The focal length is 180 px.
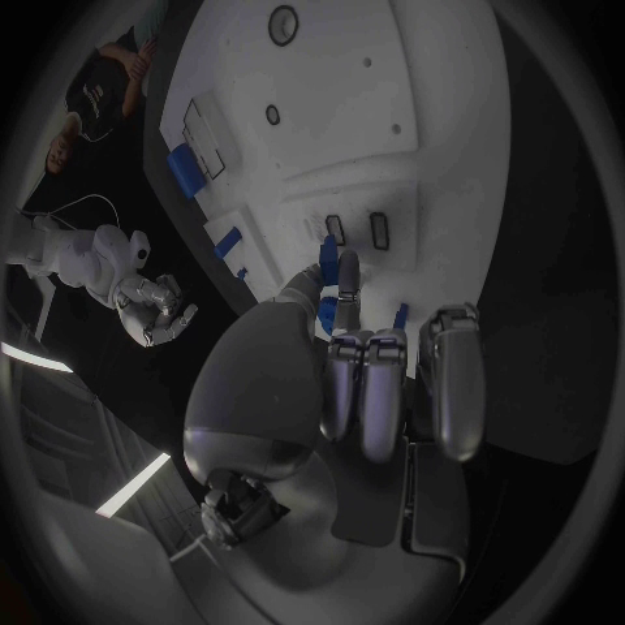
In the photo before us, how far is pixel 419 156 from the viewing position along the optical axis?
0.235 feet

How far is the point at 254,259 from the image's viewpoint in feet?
0.780

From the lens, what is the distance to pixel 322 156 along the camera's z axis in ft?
0.319

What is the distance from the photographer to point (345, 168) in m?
0.102

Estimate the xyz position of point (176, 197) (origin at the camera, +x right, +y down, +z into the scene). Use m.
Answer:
(-0.335, -0.226, 0.310)

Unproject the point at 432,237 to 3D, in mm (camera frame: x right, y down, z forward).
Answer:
(79, -40, 96)

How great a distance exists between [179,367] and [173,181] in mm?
1174

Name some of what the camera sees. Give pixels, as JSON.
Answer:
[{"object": "small blue peg", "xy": [327, 254]}]

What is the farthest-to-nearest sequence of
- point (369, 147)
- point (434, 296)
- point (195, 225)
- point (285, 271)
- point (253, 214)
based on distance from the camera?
1. point (195, 225)
2. point (285, 271)
3. point (253, 214)
4. point (434, 296)
5. point (369, 147)

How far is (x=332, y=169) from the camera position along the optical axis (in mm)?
108

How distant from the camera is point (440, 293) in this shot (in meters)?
0.118

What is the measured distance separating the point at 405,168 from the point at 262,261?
0.631ft

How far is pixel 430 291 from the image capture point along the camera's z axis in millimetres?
123

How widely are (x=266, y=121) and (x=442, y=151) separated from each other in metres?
0.116

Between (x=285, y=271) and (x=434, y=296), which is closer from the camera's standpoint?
(x=434, y=296)

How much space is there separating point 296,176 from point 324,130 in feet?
0.158

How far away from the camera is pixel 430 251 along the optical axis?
0.104 meters

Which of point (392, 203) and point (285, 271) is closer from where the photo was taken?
point (392, 203)
